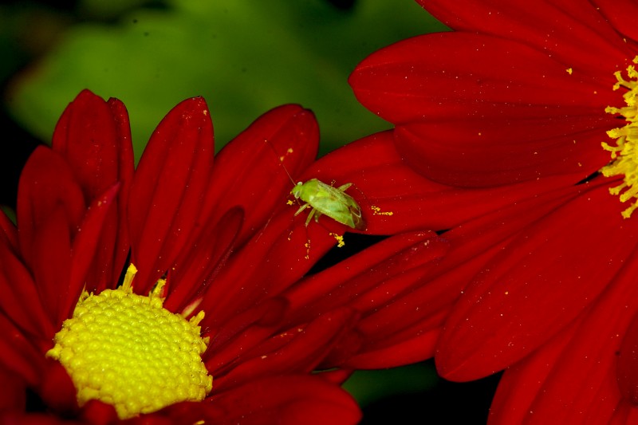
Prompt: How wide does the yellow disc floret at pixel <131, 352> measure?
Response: The yellow disc floret at pixel <131, 352> has a width of 0.4in.

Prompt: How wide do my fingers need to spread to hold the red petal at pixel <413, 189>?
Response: The real width of the red petal at pixel <413, 189> is roughly 0.3in.

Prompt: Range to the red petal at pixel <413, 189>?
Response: Looking through the camera, the red petal at pixel <413, 189> is about 4.1in away.

